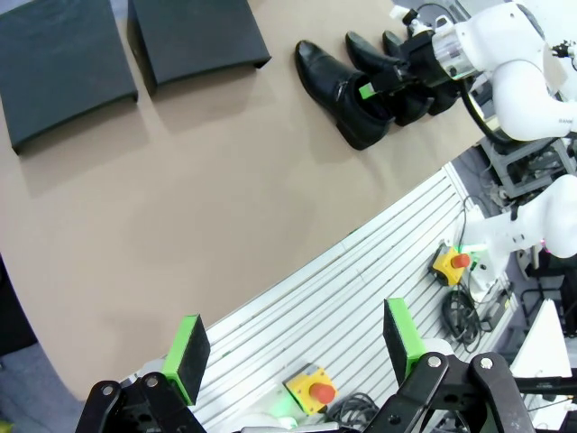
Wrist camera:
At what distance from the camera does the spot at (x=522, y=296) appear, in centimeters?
222.1 cm
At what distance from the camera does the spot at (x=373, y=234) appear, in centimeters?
78.1 cm
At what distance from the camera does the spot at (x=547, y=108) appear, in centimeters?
34.7 cm
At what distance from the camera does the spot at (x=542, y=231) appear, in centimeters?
64.3 cm
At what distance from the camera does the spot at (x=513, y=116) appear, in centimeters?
38.9 cm
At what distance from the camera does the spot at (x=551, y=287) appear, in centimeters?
224.7 cm
